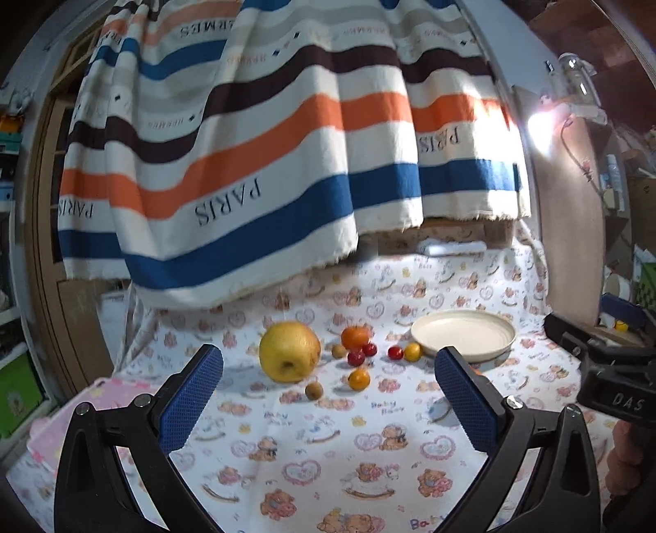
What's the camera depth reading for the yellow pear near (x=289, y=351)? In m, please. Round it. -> 0.32 m.
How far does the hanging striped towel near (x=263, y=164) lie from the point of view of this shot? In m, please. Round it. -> 0.38 m.
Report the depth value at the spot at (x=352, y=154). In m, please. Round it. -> 0.40 m.
